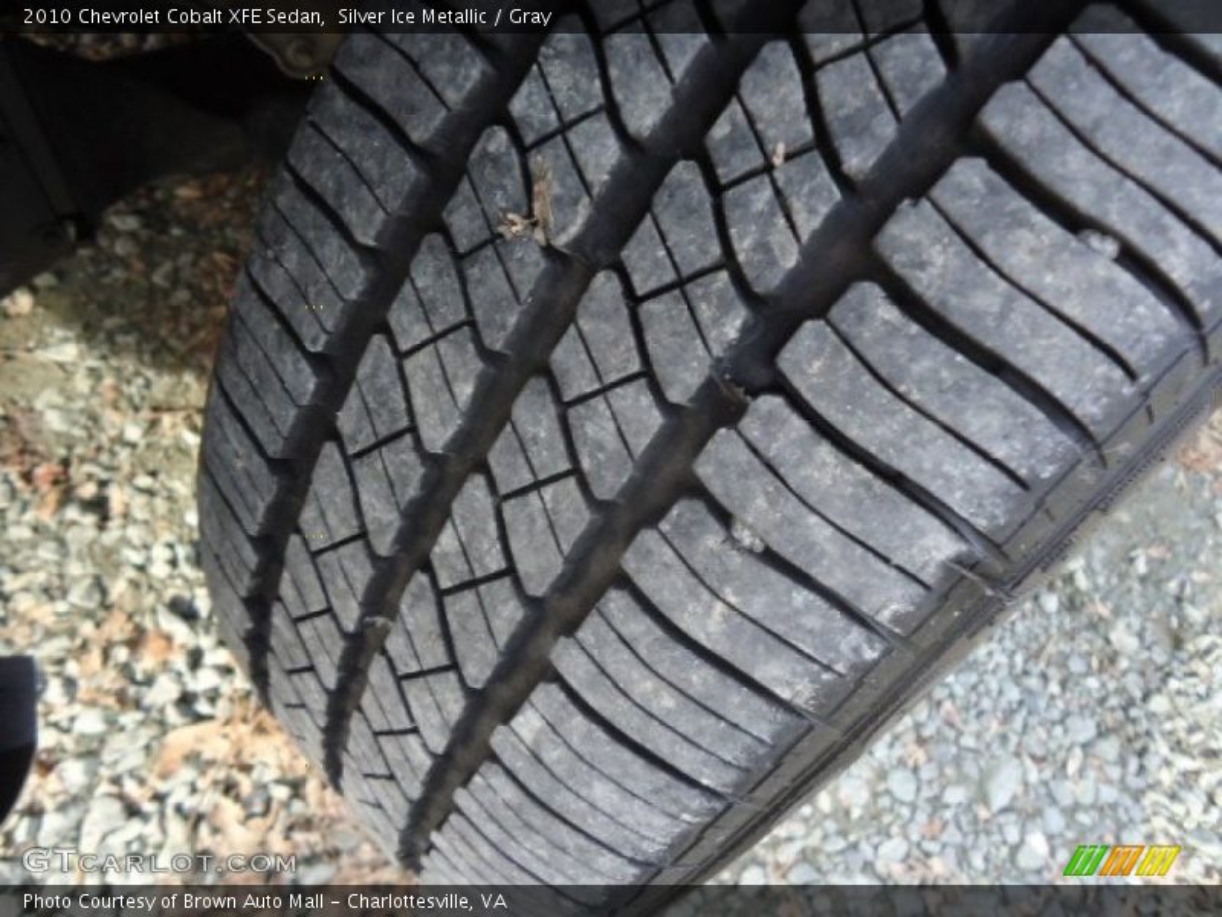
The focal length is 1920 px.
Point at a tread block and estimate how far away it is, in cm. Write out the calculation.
Pixel: (1004, 317)
Edges: (888, 222), (1117, 408)
Apparent span = √((1117 - 888)² + (408 - 222)²) = 295 px
Physical span ≈ 4.0 cm
Distance from the camera = focal length · physical span / apparent span = 1920 · 4.0 / 295 = 26.0 cm
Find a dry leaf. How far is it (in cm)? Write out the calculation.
Pixel: (541, 200)
Edges: (539, 159), (543, 243)
Apparent span = √((543 - 539)² + (243 - 159)²) = 84 px
Physical span ≈ 1.3 cm
Distance from the camera = focal length · physical span / apparent span = 1920 · 1.3 / 84 = 29.7 cm
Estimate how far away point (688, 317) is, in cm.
27.7
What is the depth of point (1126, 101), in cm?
25.3
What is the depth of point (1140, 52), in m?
0.251
